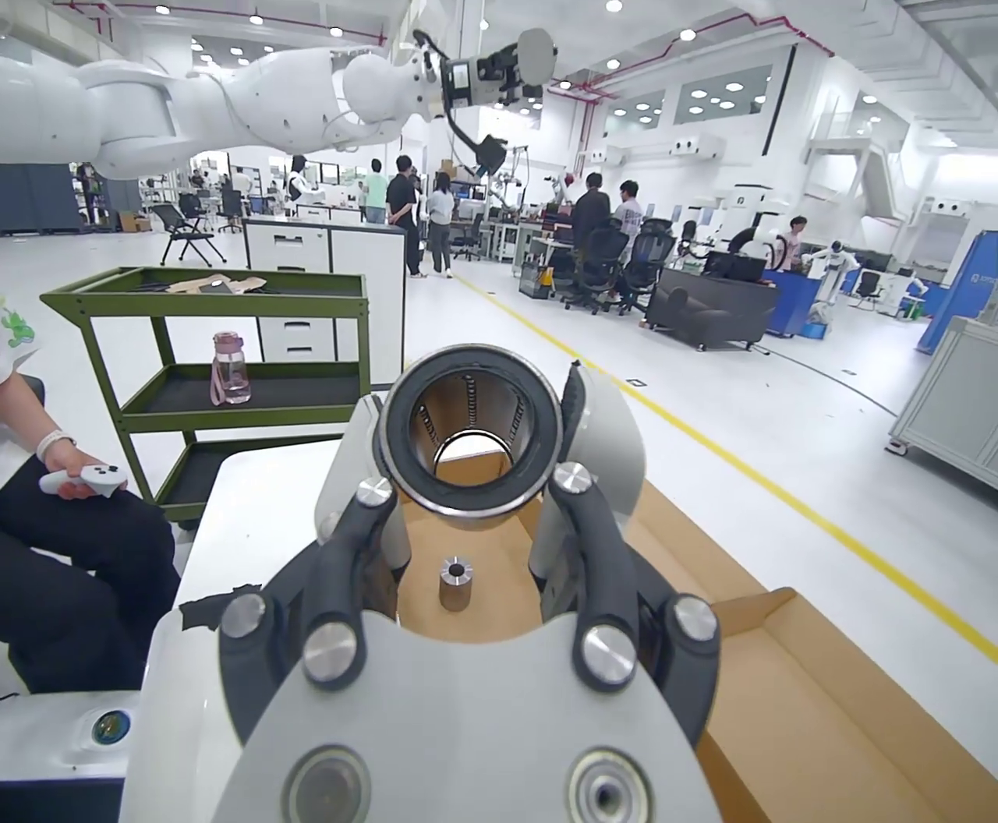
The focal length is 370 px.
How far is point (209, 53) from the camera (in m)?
4.794
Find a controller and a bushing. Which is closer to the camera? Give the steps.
Controller: pixel (87, 477), depth ≈ 57.1 cm
Bushing: pixel (455, 581), depth ≈ 40.6 cm
Compare the depths: 40.6 < 57.1
Answer: bushing
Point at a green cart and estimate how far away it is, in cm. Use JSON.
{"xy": [194, 373], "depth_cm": 117.4}
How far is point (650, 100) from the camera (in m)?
5.156
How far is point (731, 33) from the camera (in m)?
3.877
